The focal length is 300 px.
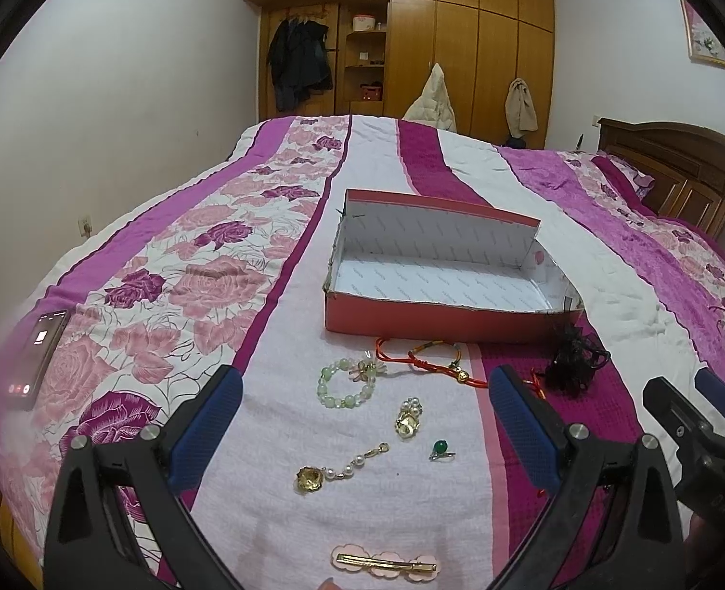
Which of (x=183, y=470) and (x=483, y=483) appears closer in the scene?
(x=183, y=470)

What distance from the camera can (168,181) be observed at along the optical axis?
162.9cm

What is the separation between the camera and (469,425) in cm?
20.1

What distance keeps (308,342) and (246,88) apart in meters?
3.19

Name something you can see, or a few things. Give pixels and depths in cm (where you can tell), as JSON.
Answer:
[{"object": "quilt", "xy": [252, 414], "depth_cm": 19.8}, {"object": "open red box", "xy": [444, 317], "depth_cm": 25.4}, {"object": "phone", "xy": [38, 358]}]

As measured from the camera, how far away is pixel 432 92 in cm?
199.6

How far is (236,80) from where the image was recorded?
6.869ft

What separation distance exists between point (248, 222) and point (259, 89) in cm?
314.7

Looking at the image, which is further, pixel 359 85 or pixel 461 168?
pixel 359 85

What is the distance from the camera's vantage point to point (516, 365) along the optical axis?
25.1 cm

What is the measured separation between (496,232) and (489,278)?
6.5 centimetres

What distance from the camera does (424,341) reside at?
0.27 m

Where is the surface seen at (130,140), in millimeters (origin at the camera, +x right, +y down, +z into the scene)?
(-1384, -906, 1164)

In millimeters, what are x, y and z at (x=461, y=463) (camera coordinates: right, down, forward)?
(69, 118, 175)

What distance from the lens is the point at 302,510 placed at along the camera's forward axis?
146mm

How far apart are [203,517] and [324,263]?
305mm

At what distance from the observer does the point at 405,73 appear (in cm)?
200.0

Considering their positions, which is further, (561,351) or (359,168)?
(359,168)
